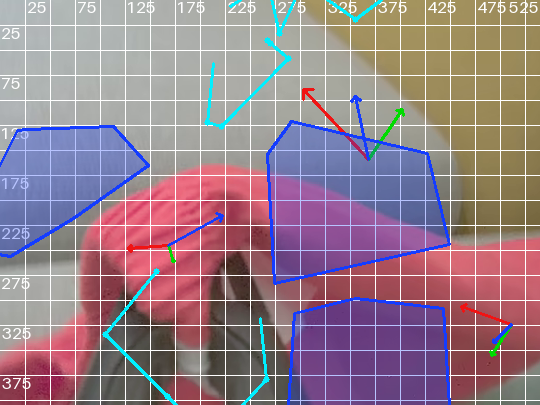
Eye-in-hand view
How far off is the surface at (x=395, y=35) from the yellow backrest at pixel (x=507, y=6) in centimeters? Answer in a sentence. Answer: The distance of the yellow backrest at pixel (x=507, y=6) from the surface at (x=395, y=35) is about 17.3 centimeters.
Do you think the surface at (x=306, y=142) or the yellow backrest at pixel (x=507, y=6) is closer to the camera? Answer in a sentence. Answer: Weighing the surface at (x=306, y=142) against the yellow backrest at pixel (x=507, y=6) for camera distance, the nearer is the surface at (x=306, y=142).
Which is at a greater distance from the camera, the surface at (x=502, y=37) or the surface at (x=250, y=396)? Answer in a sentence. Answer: Comparing the surface at (x=250, y=396) and the surface at (x=502, y=37), the more distant object is the surface at (x=502, y=37).
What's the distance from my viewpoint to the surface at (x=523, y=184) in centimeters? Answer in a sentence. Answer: From the viewpoint of this photo, the surface at (x=523, y=184) is 61.5 centimeters away.
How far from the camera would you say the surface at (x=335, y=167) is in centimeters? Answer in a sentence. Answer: The camera is separated from the surface at (x=335, y=167) by 50.6 centimeters.
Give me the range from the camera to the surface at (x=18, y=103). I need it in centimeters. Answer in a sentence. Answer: The depth of the surface at (x=18, y=103) is 42.5 centimeters.
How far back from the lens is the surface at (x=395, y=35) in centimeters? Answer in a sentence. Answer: Judging by eye, the surface at (x=395, y=35) is 75.0 centimeters from the camera.
